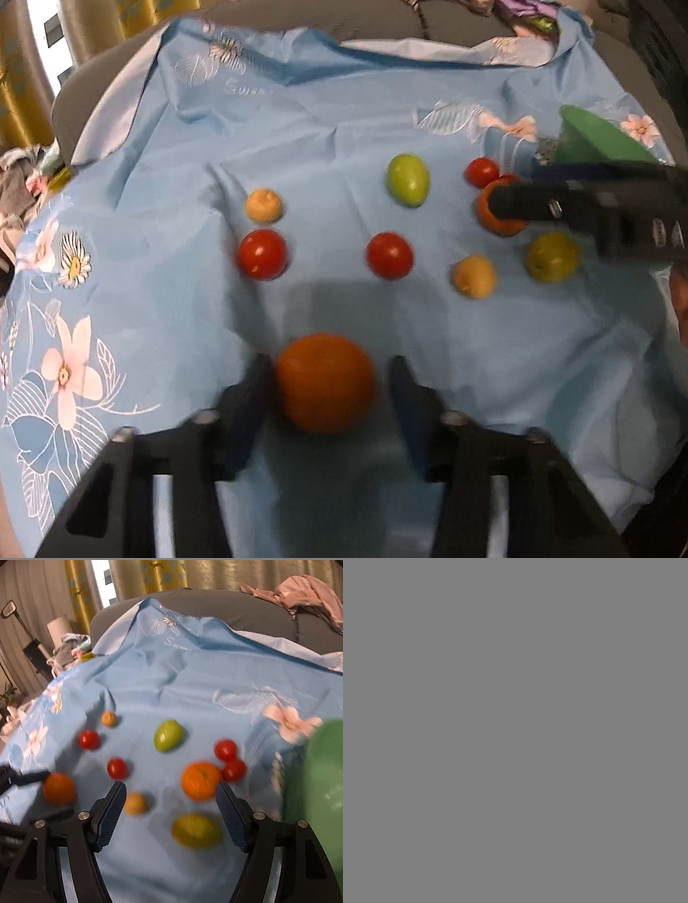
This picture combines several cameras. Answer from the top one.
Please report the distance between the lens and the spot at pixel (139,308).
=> About 162 mm from the camera.
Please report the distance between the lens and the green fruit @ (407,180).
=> About 198 mm from the camera.
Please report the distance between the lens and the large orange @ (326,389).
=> About 98 mm from the camera.
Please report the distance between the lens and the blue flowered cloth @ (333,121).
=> About 238 mm from the camera.
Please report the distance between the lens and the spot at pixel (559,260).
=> About 148 mm from the camera.
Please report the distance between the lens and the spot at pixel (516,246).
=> About 188 mm from the camera.
